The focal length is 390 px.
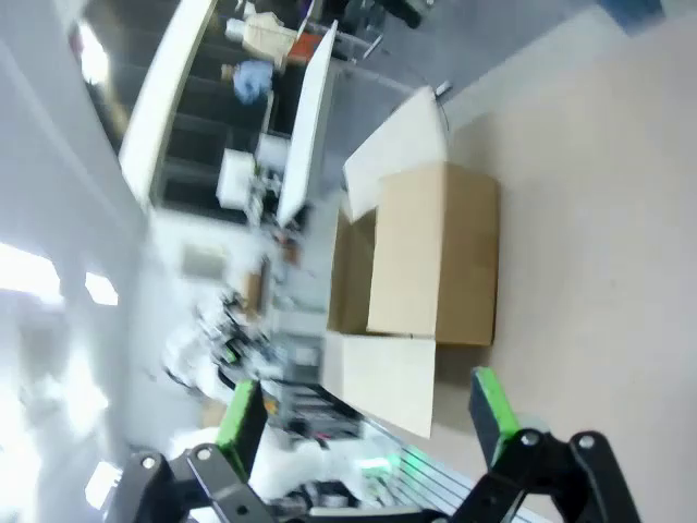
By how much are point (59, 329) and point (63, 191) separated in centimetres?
117.9

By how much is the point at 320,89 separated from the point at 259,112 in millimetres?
4403

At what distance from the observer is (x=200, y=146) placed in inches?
215.97

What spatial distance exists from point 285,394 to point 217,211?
396.7 cm

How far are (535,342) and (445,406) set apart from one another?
0.694 feet

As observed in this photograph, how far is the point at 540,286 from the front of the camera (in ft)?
1.466

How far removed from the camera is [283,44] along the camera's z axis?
170.04 inches

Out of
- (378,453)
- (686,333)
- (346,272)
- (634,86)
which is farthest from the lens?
(378,453)

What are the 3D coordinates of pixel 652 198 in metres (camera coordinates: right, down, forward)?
(0.304, -0.072, 0.307)

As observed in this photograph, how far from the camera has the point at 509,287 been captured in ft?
1.644

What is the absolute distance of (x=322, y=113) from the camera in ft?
6.161

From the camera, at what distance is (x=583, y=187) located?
15.69 inches

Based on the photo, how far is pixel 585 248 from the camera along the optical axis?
38.8cm

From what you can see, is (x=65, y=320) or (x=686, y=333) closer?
(x=686, y=333)

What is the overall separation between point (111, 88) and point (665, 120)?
601.5cm

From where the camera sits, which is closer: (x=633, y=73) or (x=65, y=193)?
(x=633, y=73)

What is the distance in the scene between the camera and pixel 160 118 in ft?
15.892

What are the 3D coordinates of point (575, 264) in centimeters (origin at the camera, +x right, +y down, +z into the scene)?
(25.8, -0.8, 39.8)

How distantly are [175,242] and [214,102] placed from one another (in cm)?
225.7

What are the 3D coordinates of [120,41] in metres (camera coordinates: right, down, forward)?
(-3.265, -3.268, 4.275)

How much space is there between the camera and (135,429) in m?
4.415

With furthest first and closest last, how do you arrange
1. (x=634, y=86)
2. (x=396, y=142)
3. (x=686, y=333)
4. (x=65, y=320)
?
1. (x=65, y=320)
2. (x=396, y=142)
3. (x=634, y=86)
4. (x=686, y=333)

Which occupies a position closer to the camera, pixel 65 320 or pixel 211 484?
pixel 211 484
